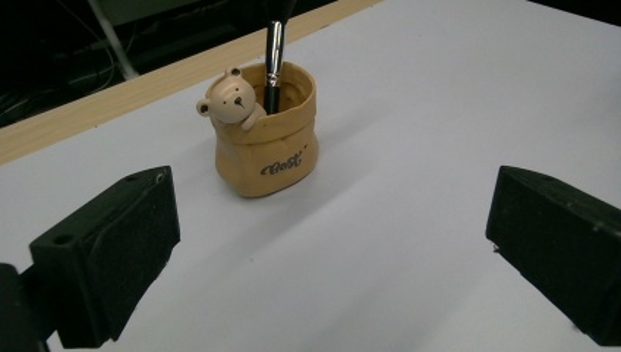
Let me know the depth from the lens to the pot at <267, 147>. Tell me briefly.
About 21.9 centimeters from the camera.
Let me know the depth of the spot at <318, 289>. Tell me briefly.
About 20.2 centimeters from the camera.
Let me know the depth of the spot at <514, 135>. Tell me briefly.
About 29.0 centimeters from the camera.
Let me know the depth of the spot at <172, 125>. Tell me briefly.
About 31.9 centimeters from the camera.
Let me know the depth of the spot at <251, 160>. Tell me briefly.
About 22.4 centimeters from the camera.
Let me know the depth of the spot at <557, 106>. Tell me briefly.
About 31.6 centimeters from the camera.
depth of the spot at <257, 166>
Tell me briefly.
22.9 centimeters or so.
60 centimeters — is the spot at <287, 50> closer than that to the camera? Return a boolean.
True
